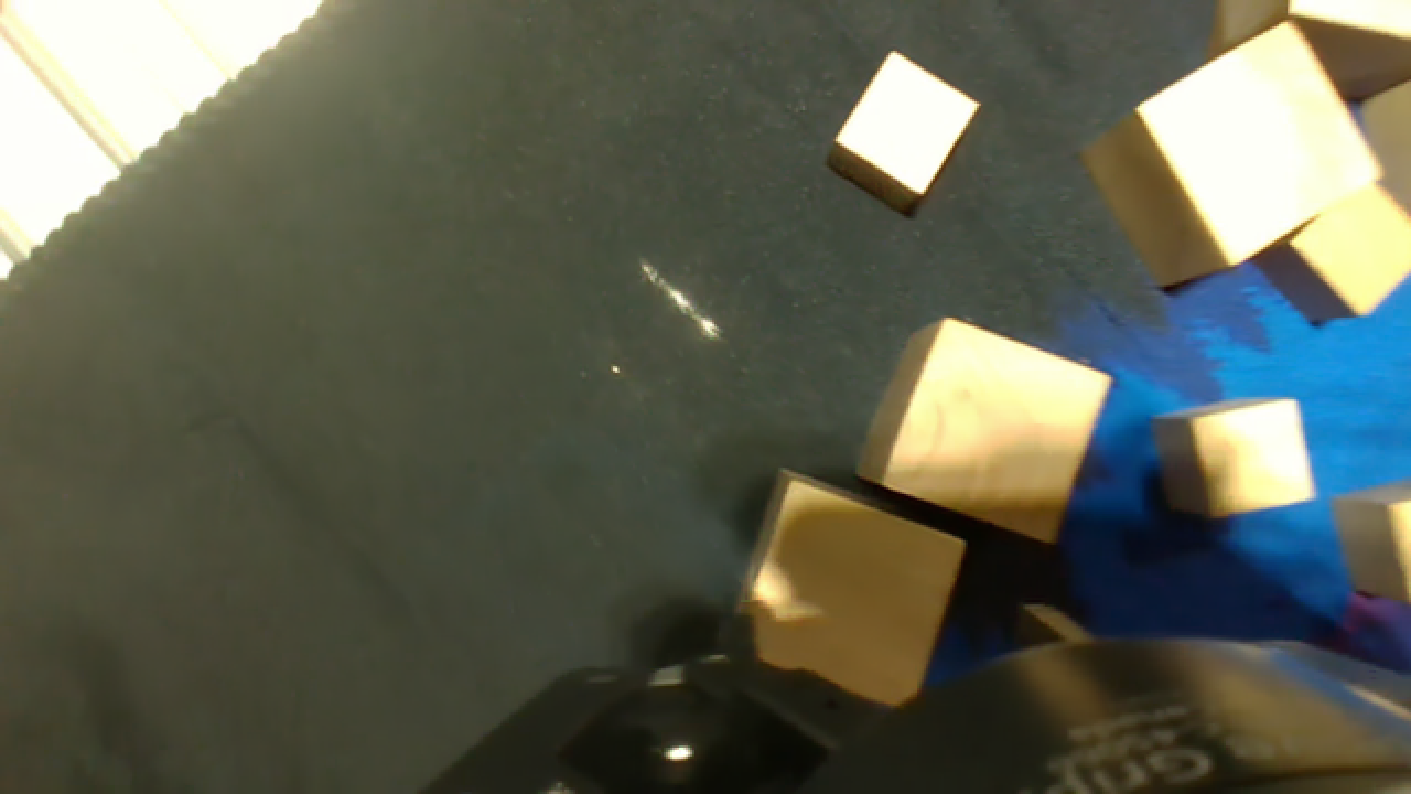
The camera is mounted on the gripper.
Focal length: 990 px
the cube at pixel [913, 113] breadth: 30mm
